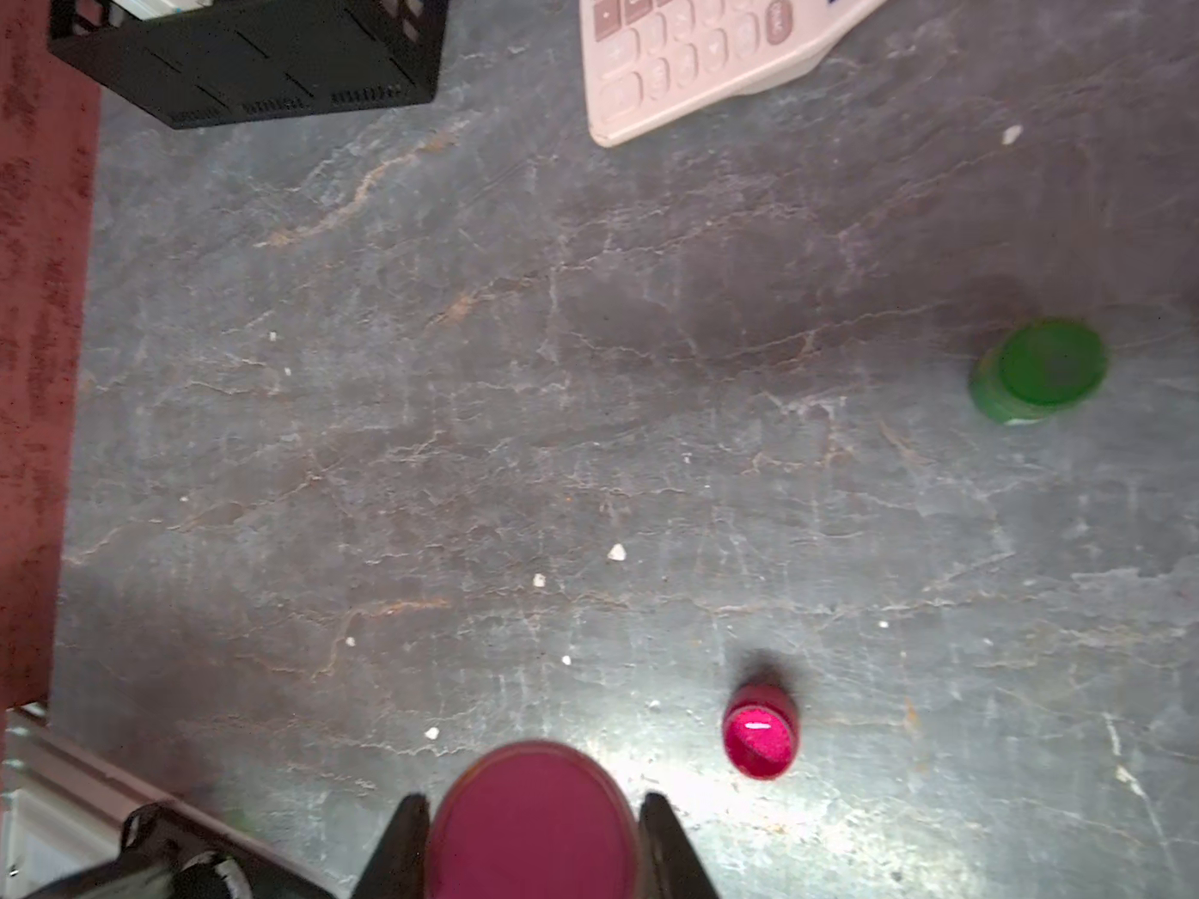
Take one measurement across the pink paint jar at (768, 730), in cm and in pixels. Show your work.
Real span ~ 3.1 cm
Edges: (723, 730), (798, 730)
Apparent span = 798 - 723 = 75 px
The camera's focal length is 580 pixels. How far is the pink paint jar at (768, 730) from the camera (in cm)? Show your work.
Depth = focal length * real span / apparent span = 580 * 3.1 / 75 = 24.0 cm
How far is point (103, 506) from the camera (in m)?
0.49
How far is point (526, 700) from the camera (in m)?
0.33
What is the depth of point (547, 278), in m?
0.33
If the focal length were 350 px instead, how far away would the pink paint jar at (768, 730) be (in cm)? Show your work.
Depth = focal length * real span / apparent span = 350 * 3.1 / 75 = 14.5 cm
